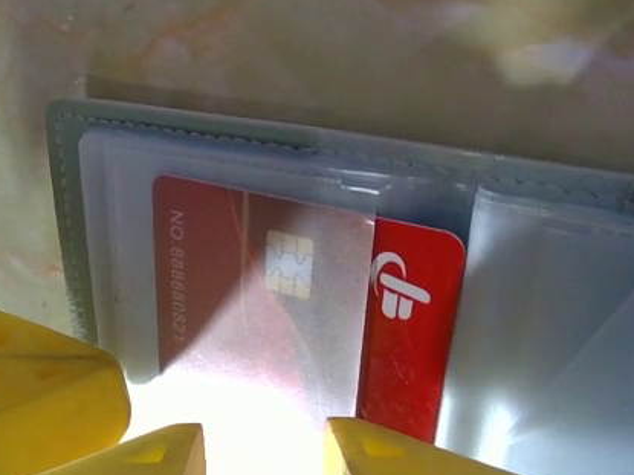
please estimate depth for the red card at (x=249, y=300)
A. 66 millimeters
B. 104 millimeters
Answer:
B
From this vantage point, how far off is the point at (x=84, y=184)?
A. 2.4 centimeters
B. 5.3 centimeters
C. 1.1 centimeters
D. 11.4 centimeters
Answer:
D
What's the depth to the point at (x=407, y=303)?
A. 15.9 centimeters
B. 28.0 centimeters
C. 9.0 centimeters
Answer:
C
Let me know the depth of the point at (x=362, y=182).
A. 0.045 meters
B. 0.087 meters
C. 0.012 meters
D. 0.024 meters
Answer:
B
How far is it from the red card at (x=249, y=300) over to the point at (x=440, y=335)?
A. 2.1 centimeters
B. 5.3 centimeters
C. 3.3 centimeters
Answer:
C
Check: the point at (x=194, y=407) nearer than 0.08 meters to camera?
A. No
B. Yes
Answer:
A
